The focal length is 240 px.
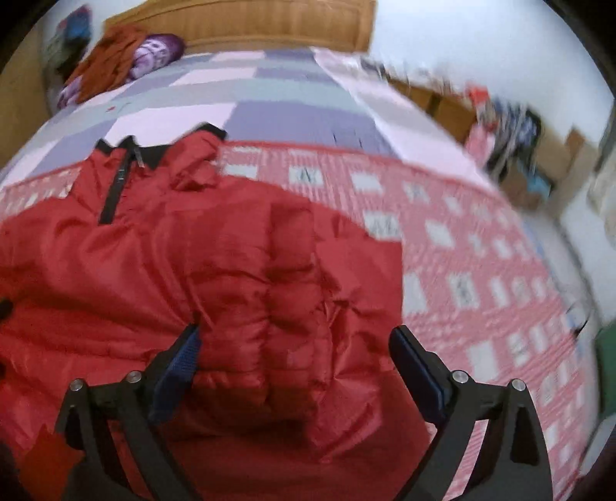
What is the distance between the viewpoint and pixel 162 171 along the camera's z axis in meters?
0.18

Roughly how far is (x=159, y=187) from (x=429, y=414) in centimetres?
23.2

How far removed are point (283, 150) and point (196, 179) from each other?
0.17 meters

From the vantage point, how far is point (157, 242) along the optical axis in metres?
0.12

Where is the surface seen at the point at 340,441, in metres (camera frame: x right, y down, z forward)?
(0.022, 0.103, 0.104)

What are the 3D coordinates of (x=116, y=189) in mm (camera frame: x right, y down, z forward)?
(-171, -64, 162)

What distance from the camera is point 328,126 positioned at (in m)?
0.40

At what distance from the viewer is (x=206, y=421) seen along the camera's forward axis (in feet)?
0.32

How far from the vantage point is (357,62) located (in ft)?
3.60

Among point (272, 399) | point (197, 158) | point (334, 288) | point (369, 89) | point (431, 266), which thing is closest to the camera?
point (272, 399)

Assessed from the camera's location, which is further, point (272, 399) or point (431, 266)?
point (431, 266)

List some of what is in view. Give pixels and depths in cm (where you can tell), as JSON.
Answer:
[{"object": "wooden headboard", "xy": [246, 23]}, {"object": "dark zip", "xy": [115, 189], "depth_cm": 16.1}, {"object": "purple patterned pillow", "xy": [158, 50]}, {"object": "rust-orange garment", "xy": [112, 58]}]

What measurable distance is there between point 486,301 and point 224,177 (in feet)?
1.00

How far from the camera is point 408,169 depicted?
34.5cm

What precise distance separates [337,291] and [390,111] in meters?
0.67

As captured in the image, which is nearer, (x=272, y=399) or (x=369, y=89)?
(x=272, y=399)

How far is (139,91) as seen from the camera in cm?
55.9

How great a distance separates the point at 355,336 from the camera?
0.13 m
